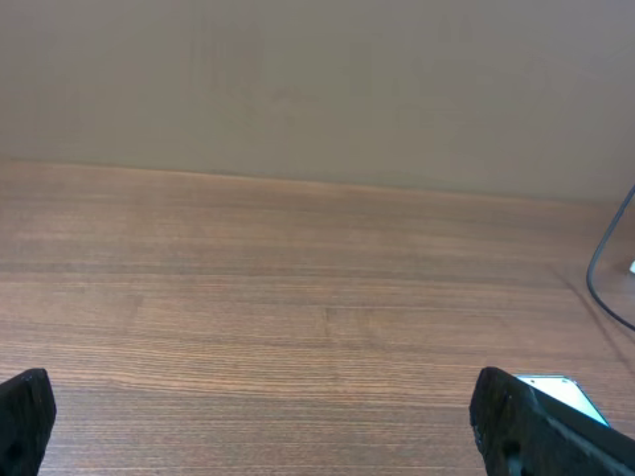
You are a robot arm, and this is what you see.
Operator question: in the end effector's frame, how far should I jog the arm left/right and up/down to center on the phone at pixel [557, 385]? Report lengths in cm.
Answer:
In the gripper frame, pointing the fingers straight at the phone at pixel [557, 385] calls for a shift of 22.9 centimeters right and 17.7 centimeters down.
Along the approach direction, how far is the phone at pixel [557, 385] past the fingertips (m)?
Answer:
Close to 0.177 meters.
